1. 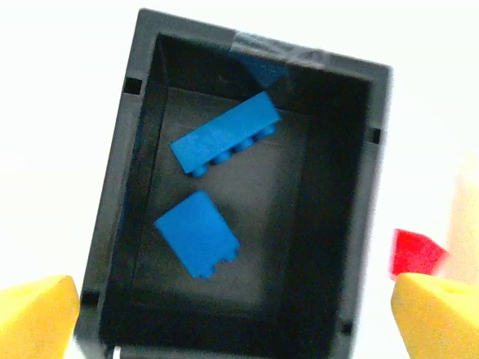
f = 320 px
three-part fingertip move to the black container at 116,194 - Left: 4.8 cm / up: 0.6 cm / forward: 4.6 cm
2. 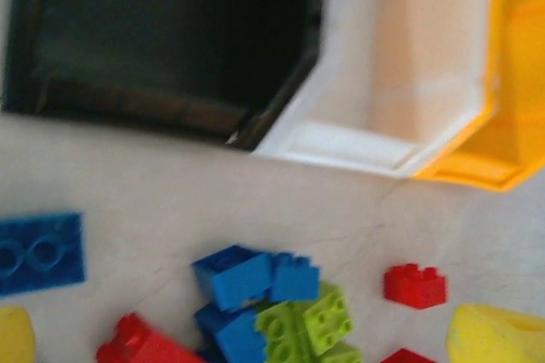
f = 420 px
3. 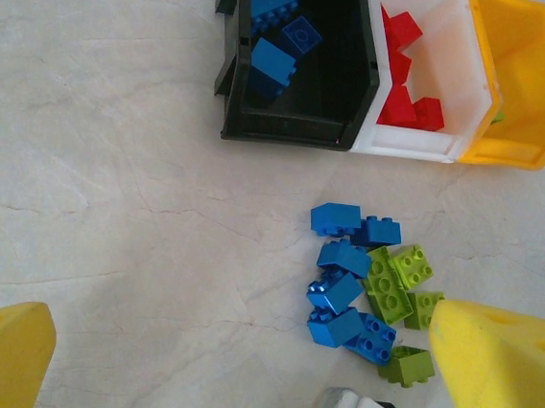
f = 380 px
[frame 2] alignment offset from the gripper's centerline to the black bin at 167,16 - Left: 3.8 cm / up: 4.6 cm
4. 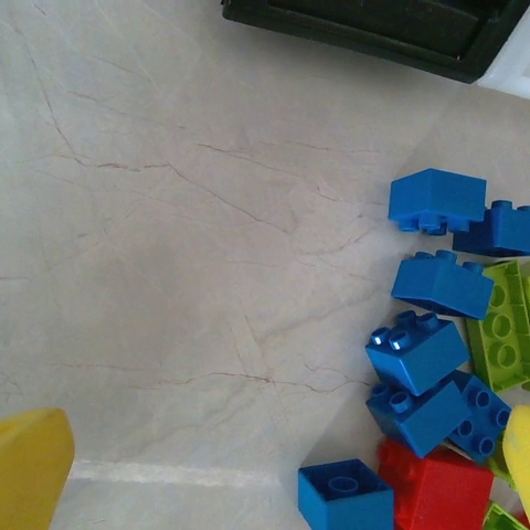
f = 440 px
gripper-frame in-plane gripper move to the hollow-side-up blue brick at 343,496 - Right: 2.4 cm / down: 9.3 cm
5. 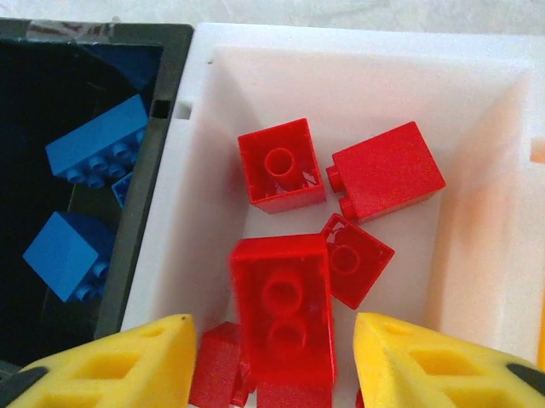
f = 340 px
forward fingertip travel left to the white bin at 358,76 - 5.9 cm
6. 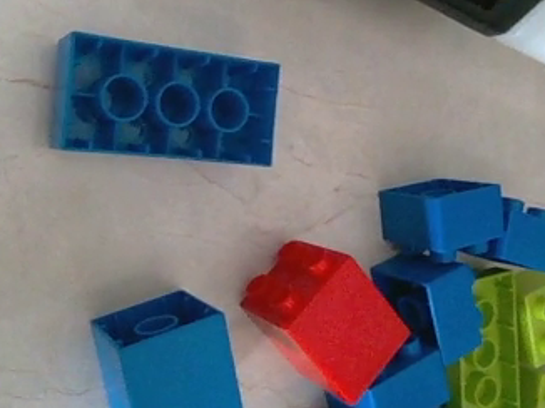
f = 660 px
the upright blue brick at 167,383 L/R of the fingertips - Left
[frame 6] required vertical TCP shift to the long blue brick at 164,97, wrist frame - Up: 0.3 cm
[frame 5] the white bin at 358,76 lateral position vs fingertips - Right: 3.0 cm
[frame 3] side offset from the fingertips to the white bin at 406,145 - Right: 15.8 cm
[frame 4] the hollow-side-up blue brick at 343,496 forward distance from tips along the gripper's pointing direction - 5.2 cm
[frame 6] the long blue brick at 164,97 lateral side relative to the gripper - Left
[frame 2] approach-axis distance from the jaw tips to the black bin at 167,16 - 17.5 cm
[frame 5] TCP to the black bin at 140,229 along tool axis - 3.3 cm
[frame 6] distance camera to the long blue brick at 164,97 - 19.1 cm
